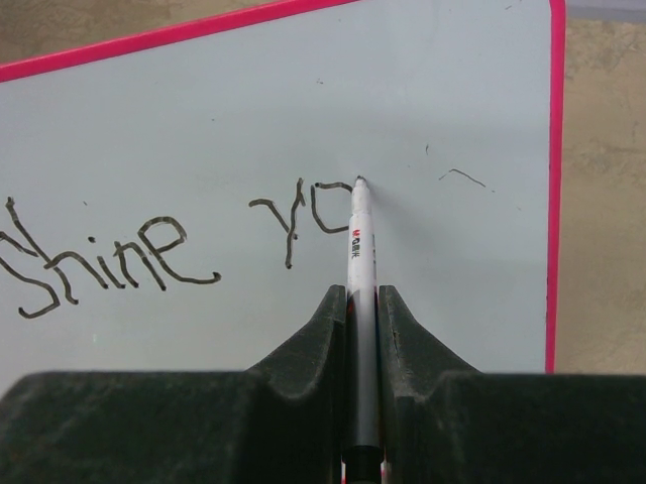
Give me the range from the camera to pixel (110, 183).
19.9 cm

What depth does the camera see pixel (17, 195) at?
20.2 cm

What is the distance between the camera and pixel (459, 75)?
17.4 cm

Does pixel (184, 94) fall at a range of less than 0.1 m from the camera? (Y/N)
N

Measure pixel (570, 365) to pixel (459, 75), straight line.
27.0 cm

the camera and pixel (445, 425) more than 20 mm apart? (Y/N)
Y

